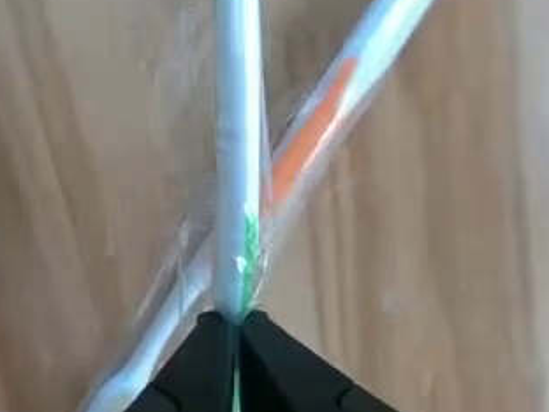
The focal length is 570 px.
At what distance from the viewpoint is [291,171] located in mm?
146

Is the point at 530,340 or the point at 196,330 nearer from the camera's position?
the point at 196,330

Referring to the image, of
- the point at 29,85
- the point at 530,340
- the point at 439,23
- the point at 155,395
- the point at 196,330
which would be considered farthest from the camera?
the point at 530,340

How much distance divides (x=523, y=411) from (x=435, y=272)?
57 mm

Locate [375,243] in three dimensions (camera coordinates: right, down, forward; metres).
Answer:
(0.027, 0.011, 0.163)

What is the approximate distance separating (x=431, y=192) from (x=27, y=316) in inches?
4.51

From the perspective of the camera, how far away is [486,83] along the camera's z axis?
16.4 centimetres

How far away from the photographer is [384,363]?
0.560ft

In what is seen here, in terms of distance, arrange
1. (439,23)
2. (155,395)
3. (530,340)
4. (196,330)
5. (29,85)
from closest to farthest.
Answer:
(155,395) → (196,330) → (29,85) → (439,23) → (530,340)

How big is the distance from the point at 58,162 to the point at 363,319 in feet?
0.310

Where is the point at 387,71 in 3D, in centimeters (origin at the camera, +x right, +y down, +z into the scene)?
(2.9, -3.5, 15.6)

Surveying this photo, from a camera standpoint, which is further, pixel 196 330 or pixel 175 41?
pixel 175 41

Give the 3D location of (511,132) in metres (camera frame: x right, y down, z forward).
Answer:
(0.064, -0.020, 0.169)

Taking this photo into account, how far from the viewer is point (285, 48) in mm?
148

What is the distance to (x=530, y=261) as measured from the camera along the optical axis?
17.7 centimetres

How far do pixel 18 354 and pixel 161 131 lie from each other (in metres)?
0.070

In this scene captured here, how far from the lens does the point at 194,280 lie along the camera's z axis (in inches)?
5.87

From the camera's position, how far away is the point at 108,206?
0.142 m

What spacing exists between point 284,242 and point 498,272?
0.214ft

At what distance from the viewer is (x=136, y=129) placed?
0.141 meters

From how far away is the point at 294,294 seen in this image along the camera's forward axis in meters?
0.159

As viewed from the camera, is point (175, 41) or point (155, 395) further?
point (175, 41)

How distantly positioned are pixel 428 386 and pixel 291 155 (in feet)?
0.276
